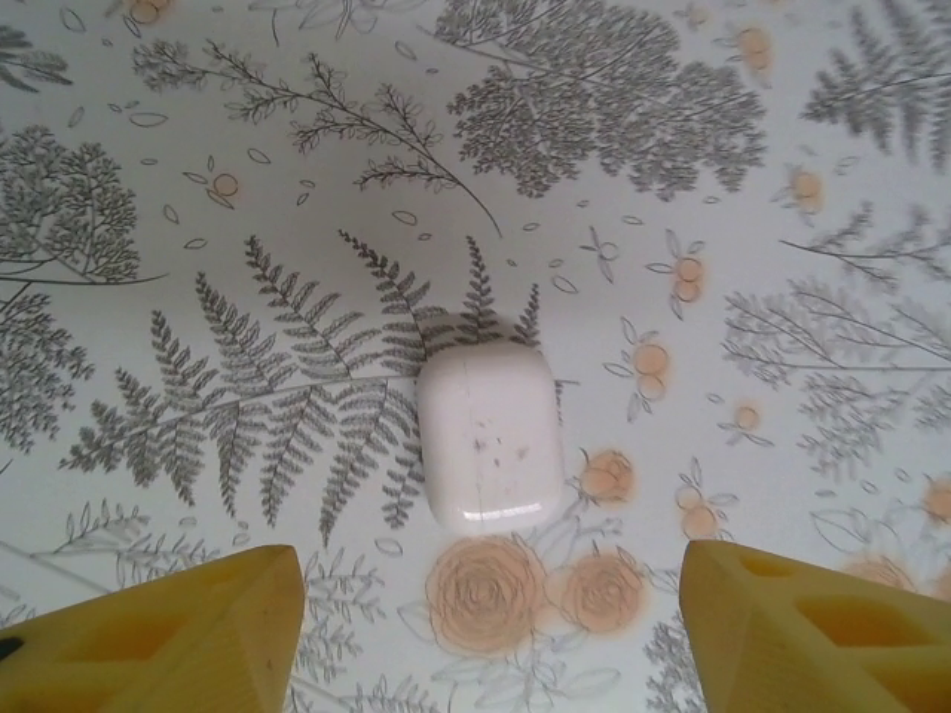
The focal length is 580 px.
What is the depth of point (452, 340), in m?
0.20
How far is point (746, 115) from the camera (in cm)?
22.2
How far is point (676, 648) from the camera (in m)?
0.20
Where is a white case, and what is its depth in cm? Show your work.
Pixel: (491, 438)
Edges: (479, 342), (500, 530)
Apparent size = sqrt((500 - 479)^2 + (530 - 342)^2) = 189 px
Actual size ≈ 5.8 cm
Depth = focal length * actual size / apparent size = 580 * 5.8 / 189 = 17.8 cm
